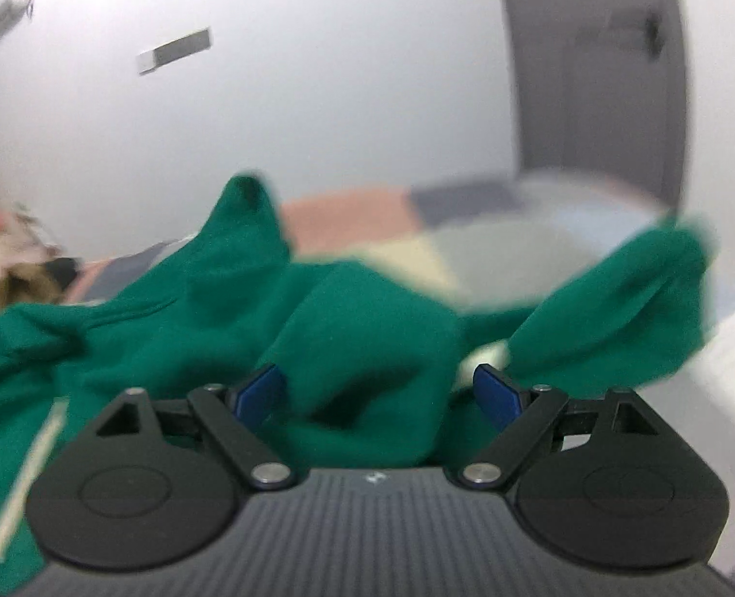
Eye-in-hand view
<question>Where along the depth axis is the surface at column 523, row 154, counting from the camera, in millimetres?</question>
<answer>The surface at column 523, row 154 sits about 1351mm away.</answer>
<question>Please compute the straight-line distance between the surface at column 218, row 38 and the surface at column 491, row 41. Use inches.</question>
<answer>It's about 43in.</answer>
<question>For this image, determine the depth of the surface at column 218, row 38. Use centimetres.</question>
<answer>Estimated at 99cm.</answer>
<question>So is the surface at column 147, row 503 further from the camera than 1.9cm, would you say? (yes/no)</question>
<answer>Yes</answer>
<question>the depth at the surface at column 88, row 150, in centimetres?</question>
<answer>About 109cm.</answer>
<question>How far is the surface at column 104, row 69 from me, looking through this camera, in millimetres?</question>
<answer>Close to 924mm.</answer>
